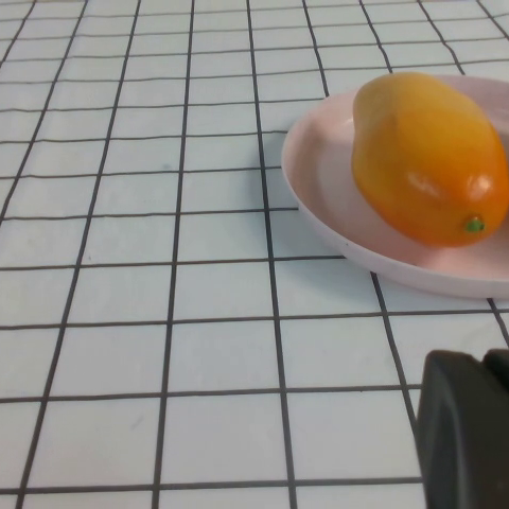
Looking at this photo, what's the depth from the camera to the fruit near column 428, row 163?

I'd estimate 28.2 centimeters.

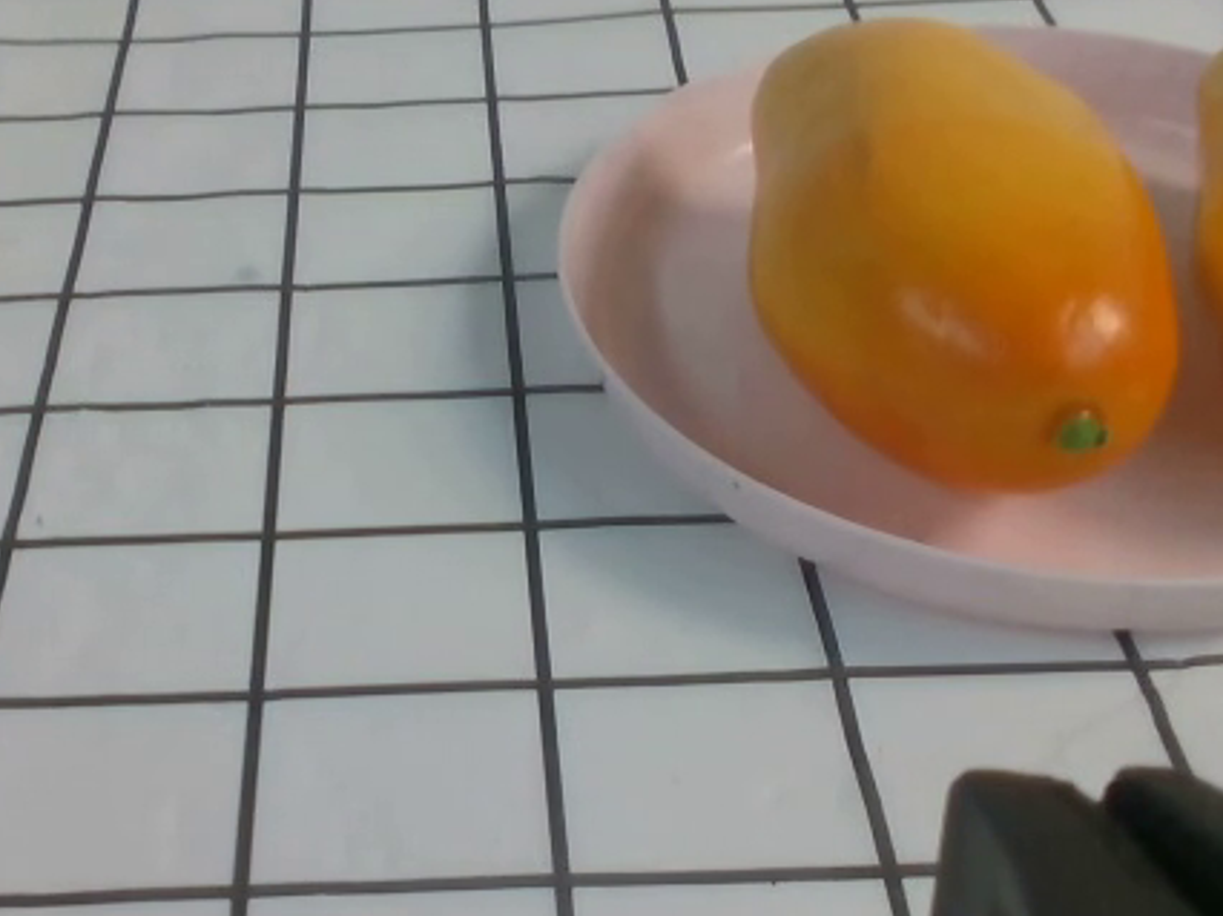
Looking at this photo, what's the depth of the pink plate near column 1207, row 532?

I'd estimate 30.9 centimeters.

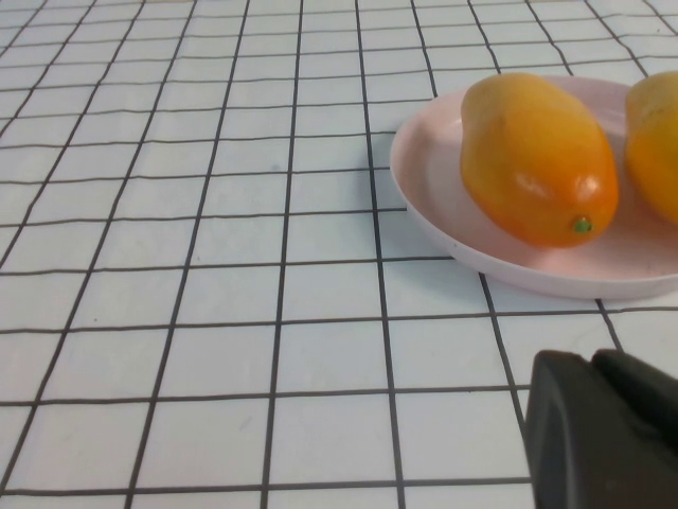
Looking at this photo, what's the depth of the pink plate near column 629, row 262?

I'd estimate 31.0 centimeters.

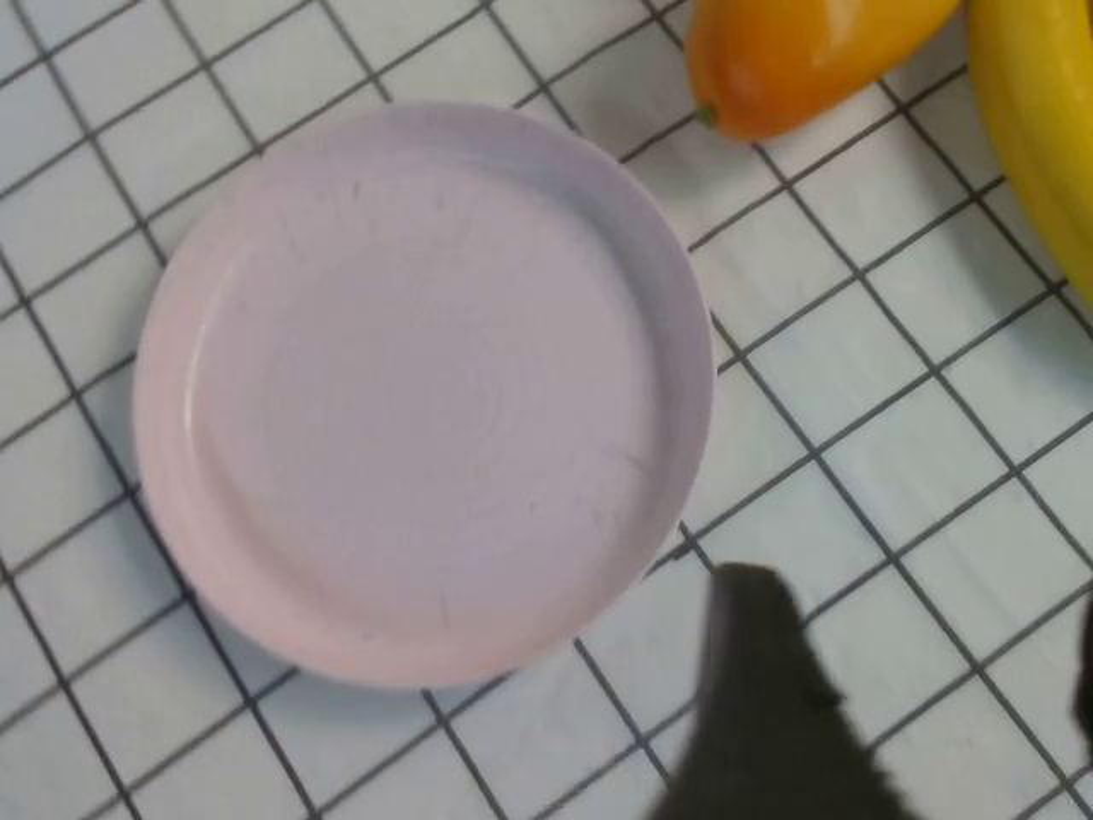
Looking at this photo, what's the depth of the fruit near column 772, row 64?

I'd estimate 31.1 centimeters.

